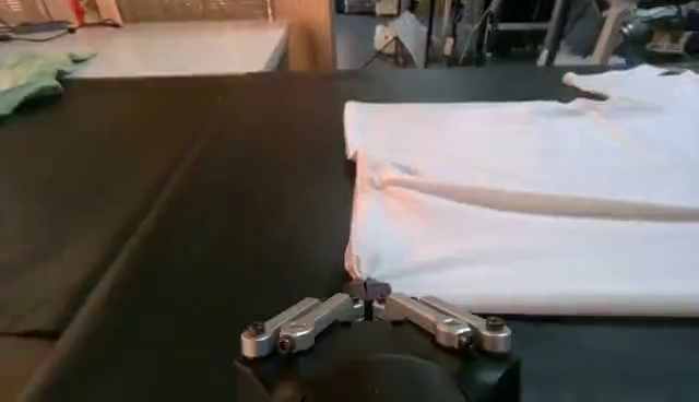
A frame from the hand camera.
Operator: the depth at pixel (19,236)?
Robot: 30.6 centimetres
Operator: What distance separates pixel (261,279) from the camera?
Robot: 25.7 centimetres
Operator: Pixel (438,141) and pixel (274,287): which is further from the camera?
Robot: pixel (438,141)
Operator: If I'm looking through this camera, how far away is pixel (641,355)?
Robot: 19.9 centimetres
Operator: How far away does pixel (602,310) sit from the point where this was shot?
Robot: 22.3 centimetres
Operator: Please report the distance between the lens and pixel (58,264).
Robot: 27.7 centimetres
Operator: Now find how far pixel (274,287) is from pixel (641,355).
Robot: 22.1 centimetres
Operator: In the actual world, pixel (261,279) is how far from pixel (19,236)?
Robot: 22.6 centimetres
